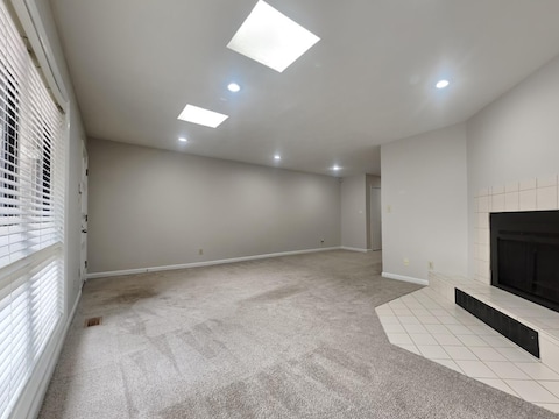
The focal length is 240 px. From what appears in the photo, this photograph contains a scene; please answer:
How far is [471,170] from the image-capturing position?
3055mm

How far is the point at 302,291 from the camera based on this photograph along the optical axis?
355 centimetres

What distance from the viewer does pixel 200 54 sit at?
2169 mm

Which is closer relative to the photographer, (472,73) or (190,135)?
(472,73)

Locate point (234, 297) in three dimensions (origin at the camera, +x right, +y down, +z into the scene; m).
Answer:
(-0.57, 1.19, 3.40)

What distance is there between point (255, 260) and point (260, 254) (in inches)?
11.7

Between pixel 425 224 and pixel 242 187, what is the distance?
4153 millimetres

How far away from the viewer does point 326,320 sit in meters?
2.52

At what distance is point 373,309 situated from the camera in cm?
277

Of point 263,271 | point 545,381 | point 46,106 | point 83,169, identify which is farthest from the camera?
point 263,271

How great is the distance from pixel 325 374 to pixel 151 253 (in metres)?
4.45

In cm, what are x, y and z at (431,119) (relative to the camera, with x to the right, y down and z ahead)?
(216, -127, 320)

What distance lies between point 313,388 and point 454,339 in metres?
1.42

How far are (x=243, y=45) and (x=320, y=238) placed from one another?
6.05 metres

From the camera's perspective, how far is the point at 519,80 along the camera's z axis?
2.18m

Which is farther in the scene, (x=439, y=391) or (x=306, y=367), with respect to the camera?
(x=306, y=367)

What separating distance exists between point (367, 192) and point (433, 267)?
373cm

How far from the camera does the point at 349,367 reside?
1723 mm

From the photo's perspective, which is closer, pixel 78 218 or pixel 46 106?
pixel 46 106

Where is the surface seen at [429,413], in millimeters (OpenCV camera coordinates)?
(850, 1150, 1279)

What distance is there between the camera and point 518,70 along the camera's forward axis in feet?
6.67

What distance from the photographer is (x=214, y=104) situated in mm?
3085

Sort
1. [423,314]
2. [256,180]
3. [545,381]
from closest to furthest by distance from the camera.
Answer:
[545,381] → [423,314] → [256,180]
